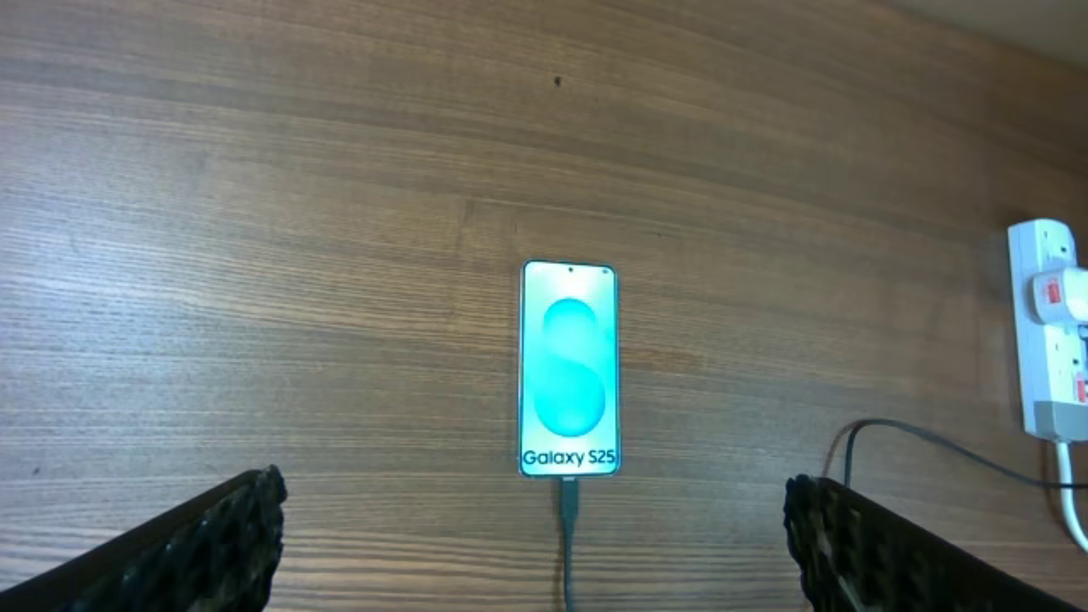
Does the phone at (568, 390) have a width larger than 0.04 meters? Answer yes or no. Yes.
